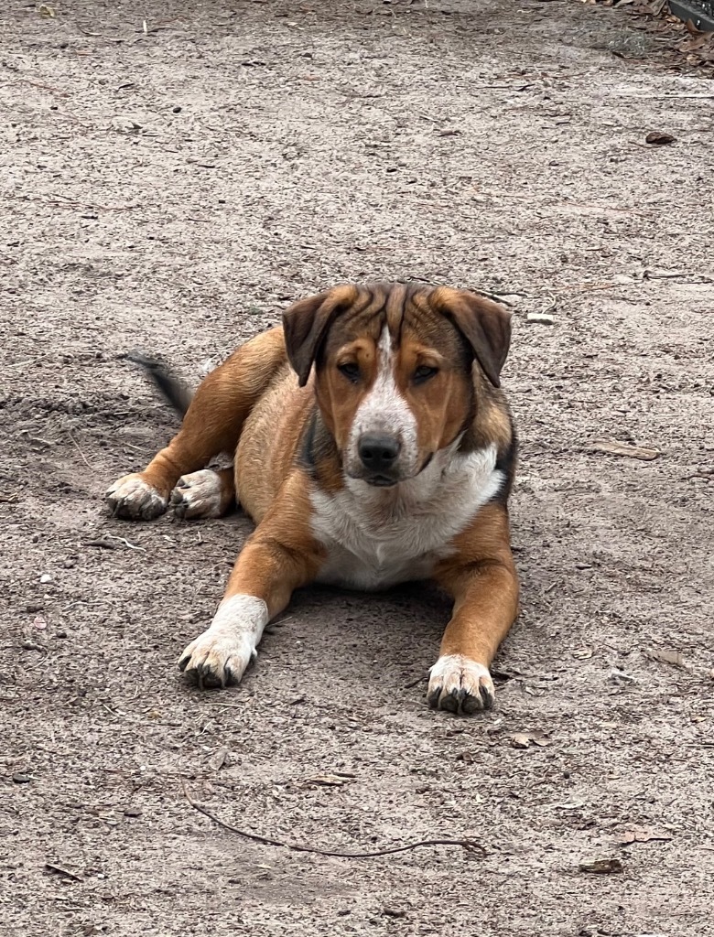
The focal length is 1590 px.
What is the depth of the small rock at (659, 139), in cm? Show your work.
Endpoints: (645, 140), (676, 140)
True size ≈ 20.7 cm
Apparent size = 676 − 645 = 31 px
Distance from the camera = focal length × true size ÷ apparent size = 1590 × 20.7 ÷ 31 = 1061.7 cm
